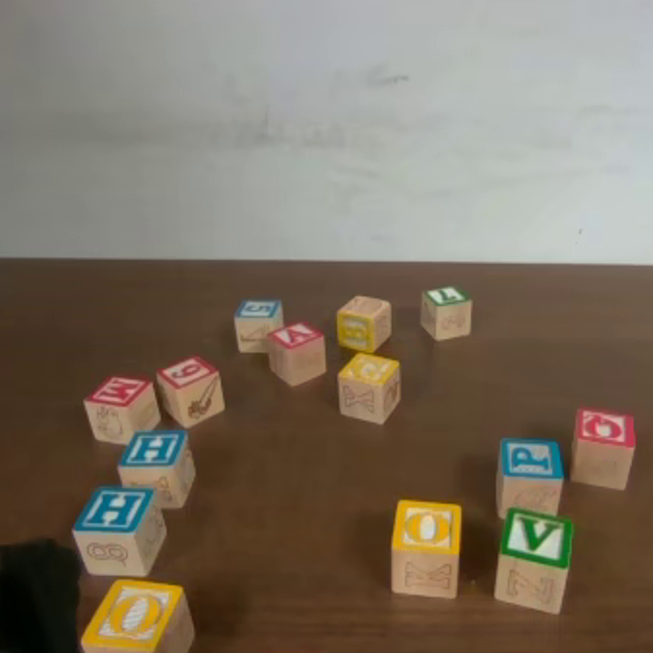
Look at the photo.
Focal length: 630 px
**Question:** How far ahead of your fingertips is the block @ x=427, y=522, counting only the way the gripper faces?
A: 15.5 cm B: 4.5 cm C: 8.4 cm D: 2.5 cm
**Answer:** A

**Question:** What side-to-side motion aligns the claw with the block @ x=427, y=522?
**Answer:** right 1.9 cm

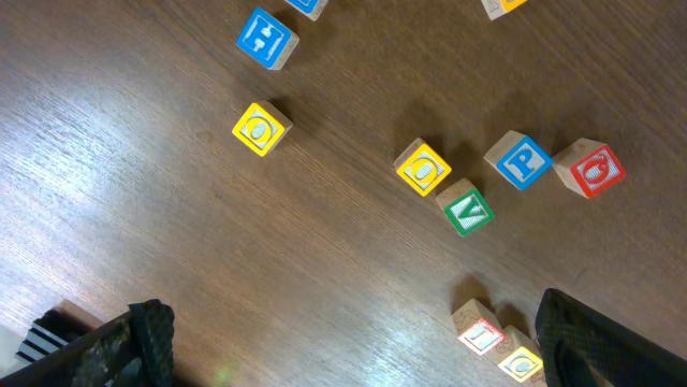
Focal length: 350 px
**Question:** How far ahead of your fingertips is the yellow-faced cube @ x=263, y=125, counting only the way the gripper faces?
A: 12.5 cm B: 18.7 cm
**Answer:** B

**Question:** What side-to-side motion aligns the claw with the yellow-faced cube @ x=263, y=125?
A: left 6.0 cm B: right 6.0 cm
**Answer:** A

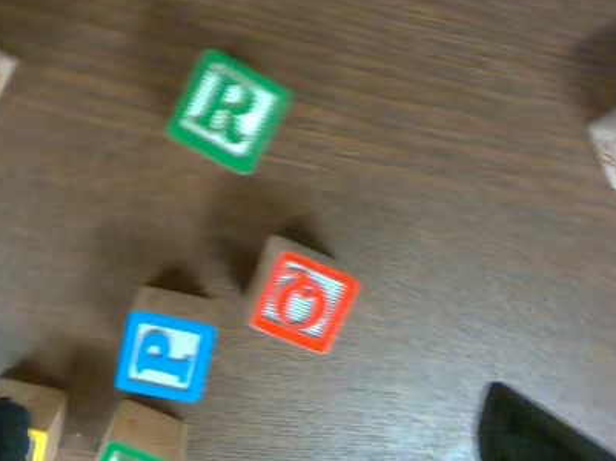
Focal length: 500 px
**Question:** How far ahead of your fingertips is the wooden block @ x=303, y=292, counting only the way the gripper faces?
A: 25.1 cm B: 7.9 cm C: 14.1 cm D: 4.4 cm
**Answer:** B

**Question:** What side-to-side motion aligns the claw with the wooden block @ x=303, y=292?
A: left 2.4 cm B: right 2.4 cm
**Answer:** B

